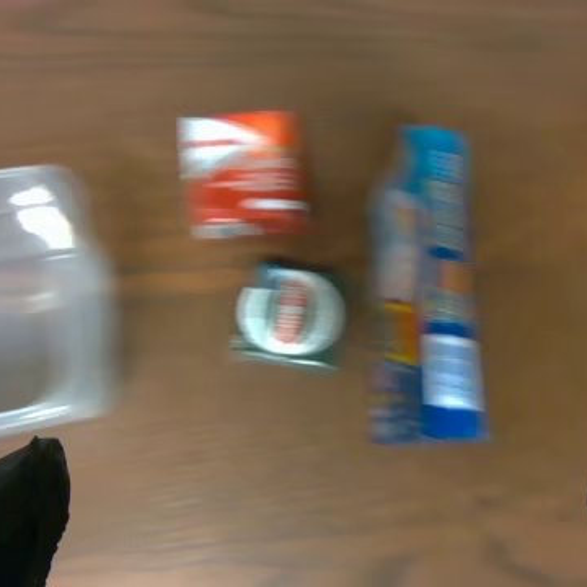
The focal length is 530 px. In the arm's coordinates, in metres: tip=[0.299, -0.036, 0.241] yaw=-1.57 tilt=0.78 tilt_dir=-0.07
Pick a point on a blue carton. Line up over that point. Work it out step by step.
Blue carton: at (428, 286)
Where the gripper would land: (298, 484)
Gap right in the image ≈ 0.060 m
Gap up in the image ≈ 0.095 m
Image right, in the arm's axes = (cos(yaw), sin(yaw)) = (cos(-1.57), sin(-1.57)) = (0.001, -1.000)
Image up, in the arm's axes = (-sin(yaw), cos(yaw)) = (1.000, 0.001)
Move = gap right × image right + gap up × image up = 0.060 × (0.001, -1.000) + 0.095 × (1.000, 0.001) = (0.095, -0.060) m
New position = tip + move = (0.299, -0.036) + (0.095, -0.060) = (0.394, -0.096) m
Distance to move = √(0.095² + (-0.060)²) = 0.112 m
Lined up before moving (within 0.02 m)? 0.112 ≥ 0.02, so no
